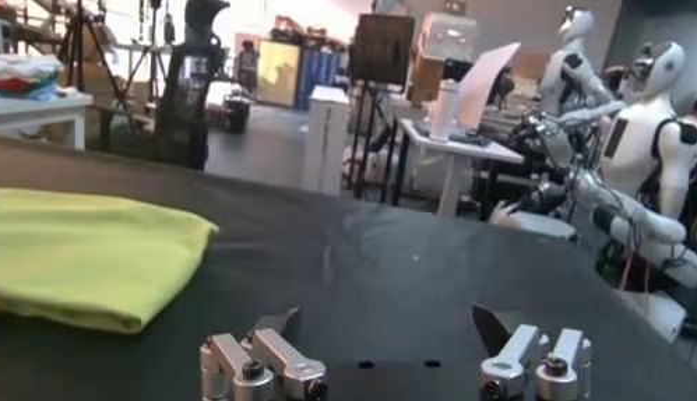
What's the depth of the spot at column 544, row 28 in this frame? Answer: 7.458 meters.
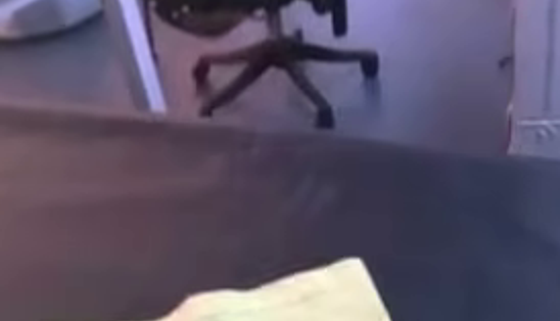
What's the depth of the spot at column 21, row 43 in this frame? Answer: 2.810 meters.
